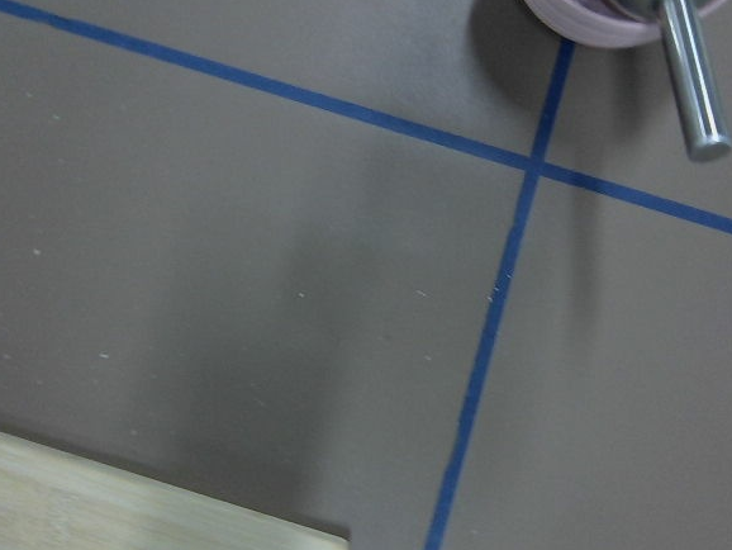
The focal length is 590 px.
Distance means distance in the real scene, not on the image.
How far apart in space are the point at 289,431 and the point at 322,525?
6.0cm

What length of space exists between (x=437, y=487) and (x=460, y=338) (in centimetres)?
9.3

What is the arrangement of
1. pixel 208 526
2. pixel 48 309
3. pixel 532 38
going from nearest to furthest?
pixel 208 526
pixel 48 309
pixel 532 38

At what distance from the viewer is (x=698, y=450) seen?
368mm

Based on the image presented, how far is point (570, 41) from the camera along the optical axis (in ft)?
1.324

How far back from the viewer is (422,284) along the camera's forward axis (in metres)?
0.381

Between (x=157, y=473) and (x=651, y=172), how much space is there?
376 millimetres

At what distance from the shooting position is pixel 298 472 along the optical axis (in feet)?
1.197

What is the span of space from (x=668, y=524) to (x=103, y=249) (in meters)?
0.399

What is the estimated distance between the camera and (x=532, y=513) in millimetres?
362

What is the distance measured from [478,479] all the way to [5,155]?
37.2 centimetres

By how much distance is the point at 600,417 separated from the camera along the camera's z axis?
37.1cm

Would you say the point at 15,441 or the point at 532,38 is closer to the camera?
the point at 15,441

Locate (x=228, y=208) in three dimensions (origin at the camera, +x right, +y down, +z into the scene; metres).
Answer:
(-0.090, -0.044, 0.387)

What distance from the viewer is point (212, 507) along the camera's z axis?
350 millimetres

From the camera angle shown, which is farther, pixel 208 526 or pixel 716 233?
pixel 716 233

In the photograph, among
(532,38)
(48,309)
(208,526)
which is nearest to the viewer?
(208,526)

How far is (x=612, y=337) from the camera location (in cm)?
37.7

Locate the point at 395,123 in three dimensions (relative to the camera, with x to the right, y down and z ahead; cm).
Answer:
(2.0, -10.2, 39.5)

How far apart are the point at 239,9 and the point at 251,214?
0.145m

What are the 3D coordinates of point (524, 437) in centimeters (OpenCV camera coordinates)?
(10.0, 10.3, 36.9)

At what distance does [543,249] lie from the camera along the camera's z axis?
0.385 m

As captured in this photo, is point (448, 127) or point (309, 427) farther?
point (448, 127)
